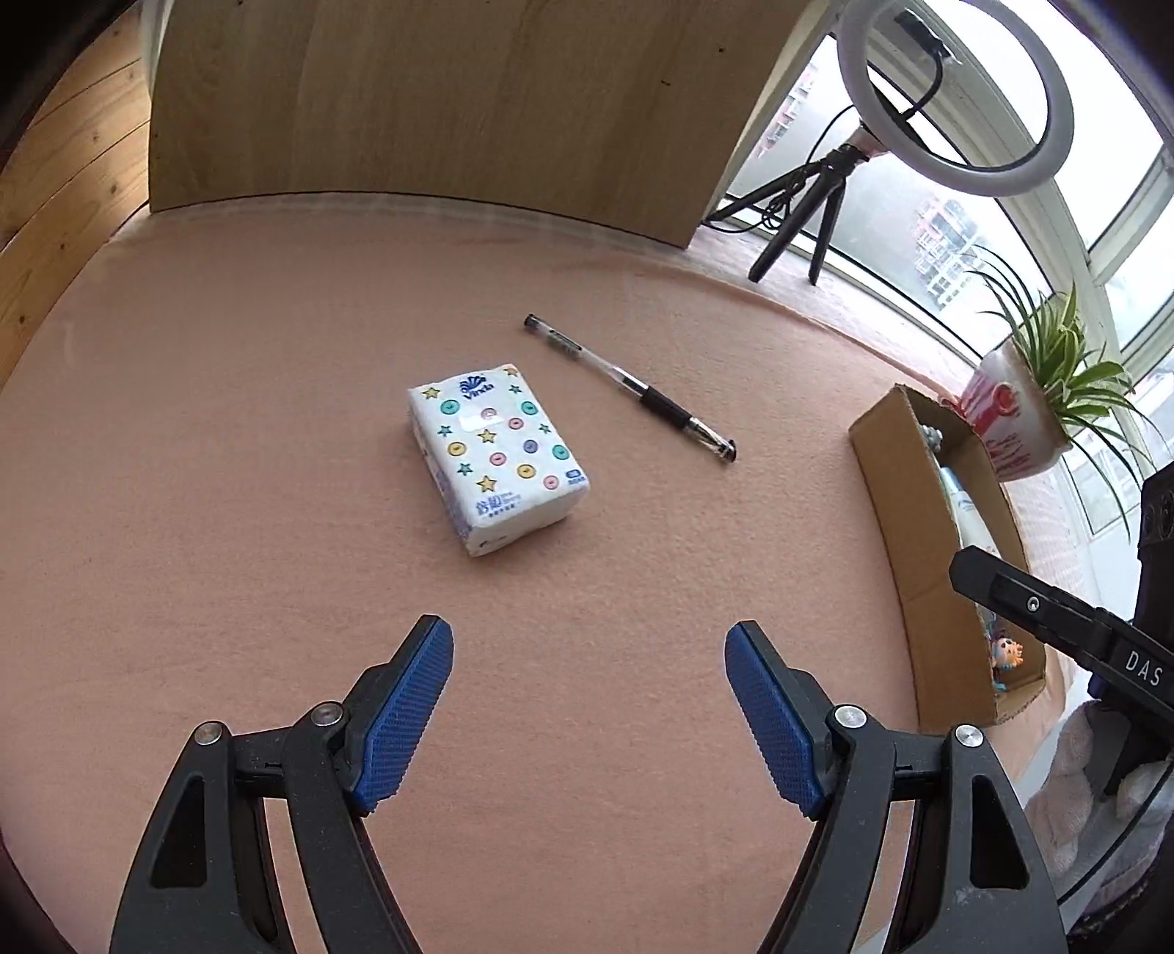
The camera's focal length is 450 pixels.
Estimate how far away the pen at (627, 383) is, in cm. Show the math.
Actual size ≈ 14.5 cm
Edge pixels: (527, 317), (735, 454)
Size in pixels = √((735 − 527)² + (454 − 317)²) = 249 px
Depth = focal length × actual size / size in pixels = 450 × 14.5 / 249 = 26.2 cm
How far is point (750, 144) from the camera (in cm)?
35.8
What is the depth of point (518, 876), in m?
0.12
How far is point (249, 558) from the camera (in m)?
0.14
